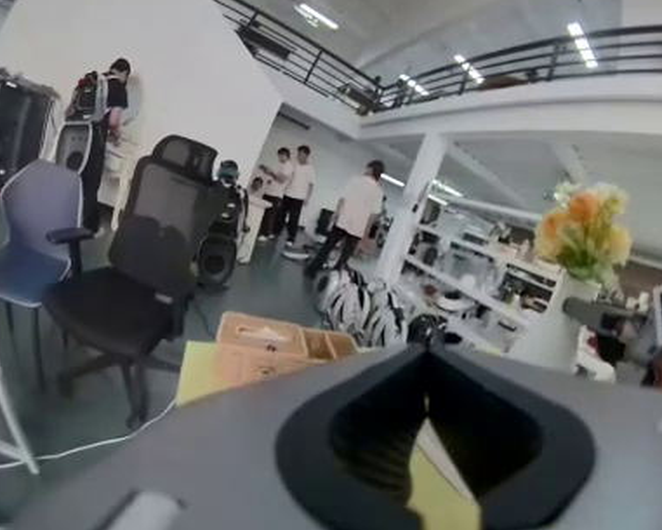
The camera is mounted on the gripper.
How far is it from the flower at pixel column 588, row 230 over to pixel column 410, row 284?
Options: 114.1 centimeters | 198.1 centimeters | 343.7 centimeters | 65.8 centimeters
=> 343.7 centimeters
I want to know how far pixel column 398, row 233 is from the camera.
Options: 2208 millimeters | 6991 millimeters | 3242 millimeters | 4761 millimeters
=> 3242 millimeters
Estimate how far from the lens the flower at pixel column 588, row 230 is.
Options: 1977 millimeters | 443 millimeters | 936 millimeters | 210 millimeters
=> 210 millimeters
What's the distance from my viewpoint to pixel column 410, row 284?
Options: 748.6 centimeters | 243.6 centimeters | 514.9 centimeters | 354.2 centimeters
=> 354.2 centimeters
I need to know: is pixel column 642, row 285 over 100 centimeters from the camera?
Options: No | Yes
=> Yes
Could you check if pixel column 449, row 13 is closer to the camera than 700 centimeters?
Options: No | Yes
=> Yes
